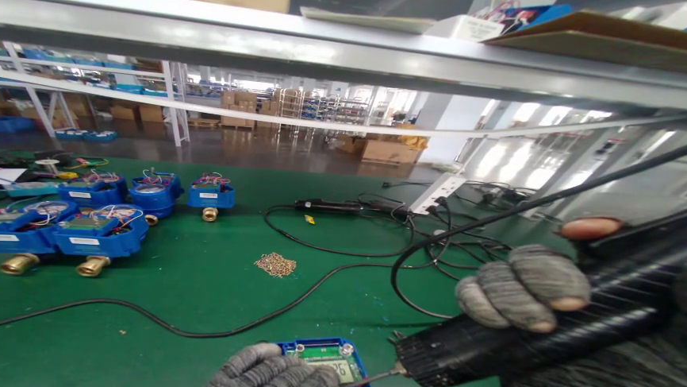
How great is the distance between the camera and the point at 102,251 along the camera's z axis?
1.036ft

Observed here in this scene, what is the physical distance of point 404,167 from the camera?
6489 mm

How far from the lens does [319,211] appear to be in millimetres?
789

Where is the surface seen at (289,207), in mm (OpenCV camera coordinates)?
(-168, 58, 733)

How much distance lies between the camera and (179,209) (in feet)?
2.10

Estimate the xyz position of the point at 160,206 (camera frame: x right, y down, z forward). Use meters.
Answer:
(-0.438, 0.036, 0.509)

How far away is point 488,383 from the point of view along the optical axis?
0.13 m

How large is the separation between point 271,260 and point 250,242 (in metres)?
0.10

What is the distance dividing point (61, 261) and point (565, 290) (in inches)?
26.34

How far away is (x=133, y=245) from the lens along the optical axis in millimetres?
348

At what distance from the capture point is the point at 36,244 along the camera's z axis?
0.966 feet

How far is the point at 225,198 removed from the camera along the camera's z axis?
591 mm

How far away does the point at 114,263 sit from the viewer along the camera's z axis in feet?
1.20

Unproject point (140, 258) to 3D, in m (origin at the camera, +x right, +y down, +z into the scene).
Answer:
(-0.401, 0.166, 0.393)
